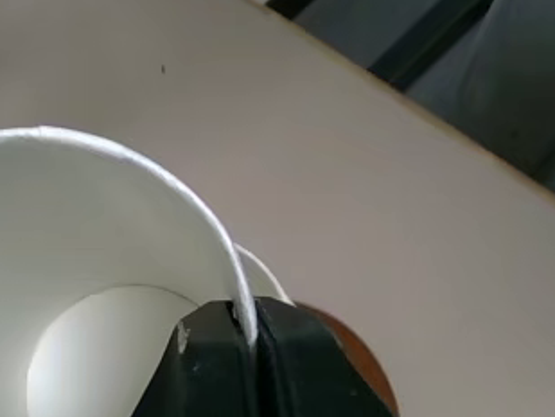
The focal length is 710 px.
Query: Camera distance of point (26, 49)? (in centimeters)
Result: 37.2
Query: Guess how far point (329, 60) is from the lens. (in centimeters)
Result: 33.1
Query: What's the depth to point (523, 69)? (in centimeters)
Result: 44.1
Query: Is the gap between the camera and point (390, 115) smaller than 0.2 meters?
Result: No.
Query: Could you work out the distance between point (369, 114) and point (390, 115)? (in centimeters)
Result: 0.9
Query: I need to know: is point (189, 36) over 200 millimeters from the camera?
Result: Yes.
